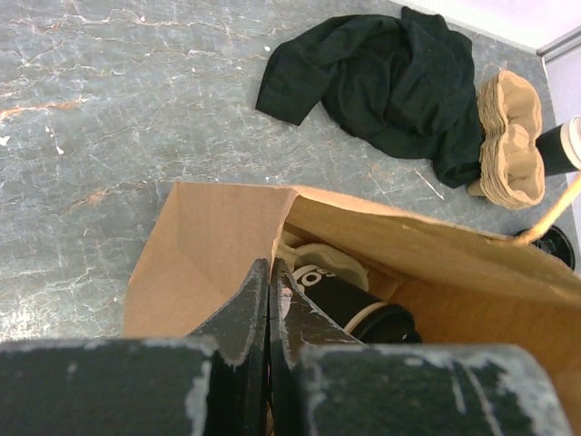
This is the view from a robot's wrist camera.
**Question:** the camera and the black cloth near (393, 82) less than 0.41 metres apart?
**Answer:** Nope.

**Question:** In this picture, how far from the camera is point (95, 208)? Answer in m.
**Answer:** 0.385

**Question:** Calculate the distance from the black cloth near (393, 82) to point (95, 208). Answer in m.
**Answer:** 0.402

